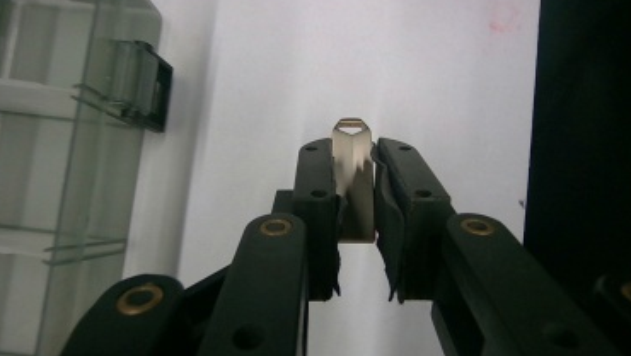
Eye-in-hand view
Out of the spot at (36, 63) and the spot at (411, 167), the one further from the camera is the spot at (36, 63).
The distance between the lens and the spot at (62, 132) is 0.15 m.
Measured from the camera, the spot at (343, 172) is 0.10 m away.
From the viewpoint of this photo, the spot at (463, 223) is 0.08 m away.
